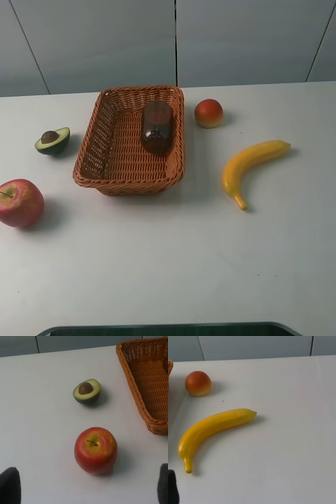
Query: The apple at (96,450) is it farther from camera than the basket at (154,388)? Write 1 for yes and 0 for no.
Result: 0
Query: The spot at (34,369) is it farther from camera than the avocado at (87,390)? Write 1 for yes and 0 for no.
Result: 1
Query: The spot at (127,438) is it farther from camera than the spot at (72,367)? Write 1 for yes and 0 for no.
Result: 0
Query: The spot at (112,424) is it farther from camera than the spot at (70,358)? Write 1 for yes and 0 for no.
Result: 0
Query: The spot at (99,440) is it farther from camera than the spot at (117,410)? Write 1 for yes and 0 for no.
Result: 0
